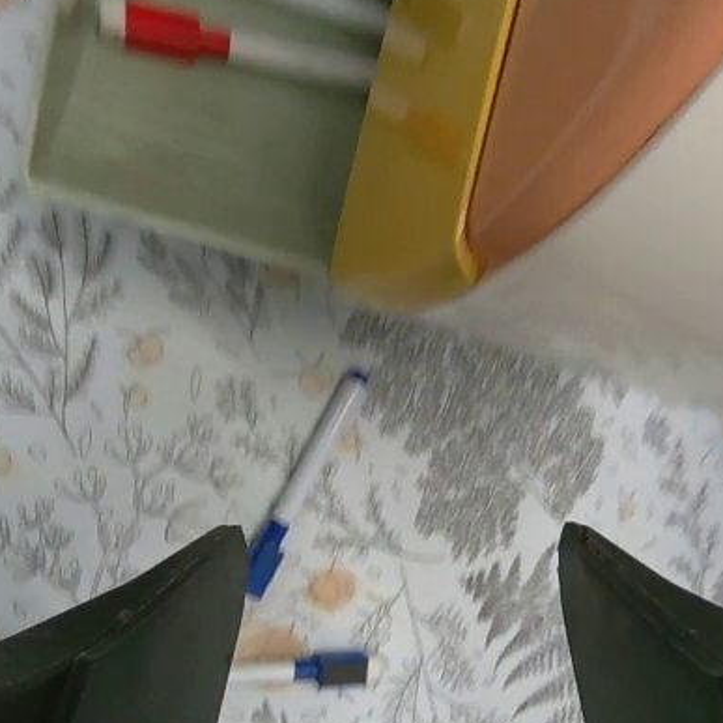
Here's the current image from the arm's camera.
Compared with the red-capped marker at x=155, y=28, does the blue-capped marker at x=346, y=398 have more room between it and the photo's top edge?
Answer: Yes
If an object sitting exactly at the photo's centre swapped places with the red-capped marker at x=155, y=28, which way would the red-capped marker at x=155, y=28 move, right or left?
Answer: Right
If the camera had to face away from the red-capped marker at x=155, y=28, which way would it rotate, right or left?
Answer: Right
